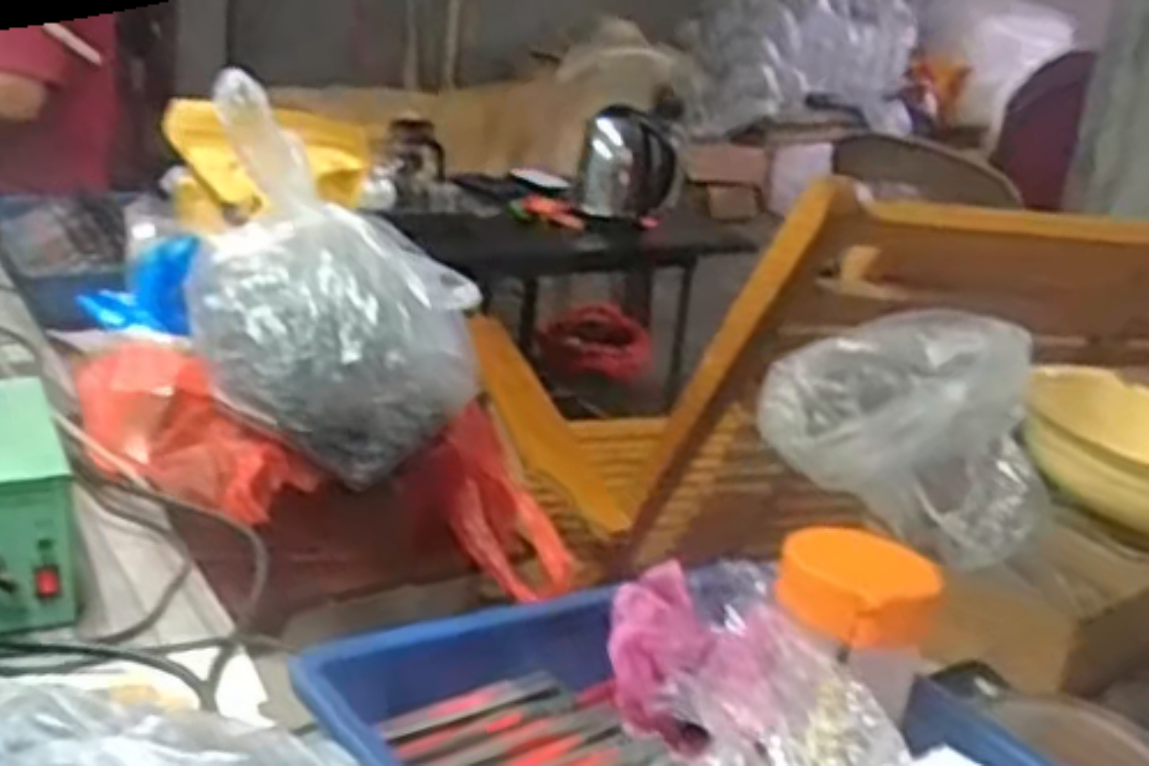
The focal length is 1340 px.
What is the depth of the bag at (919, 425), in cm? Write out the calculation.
Edges: (755, 414), (1024, 414)
Real span ≈ 16.7 cm
Span in pixels = 1024 - 755 = 269 px
Depth = focal length × real span / span in pixels = 1340 × 16.7 / 269 = 83.2 cm
